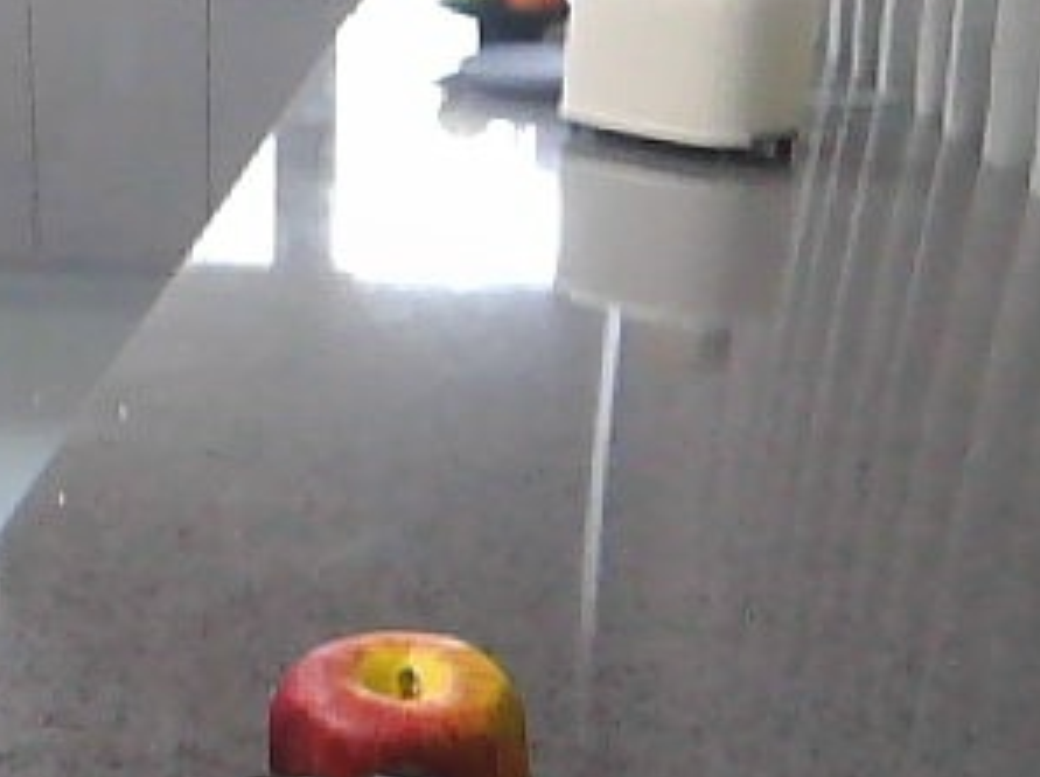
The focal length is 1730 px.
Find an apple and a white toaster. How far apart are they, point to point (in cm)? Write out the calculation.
Apple: at (390, 701), depth ≈ 46.0 cm
White toaster: at (684, 54), depth ≈ 159.1 cm
Offset in the image plane ≈ 53.6 cm
Depth offset = 159.1 − 46.0 = 113.1 cm
Distance = √(offset in the image plane² + depth offset²) = √(53.6² + 113.1²) = 125.2 cm
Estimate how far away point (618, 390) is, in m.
0.921
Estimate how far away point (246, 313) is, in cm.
106.0
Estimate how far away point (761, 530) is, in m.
0.734
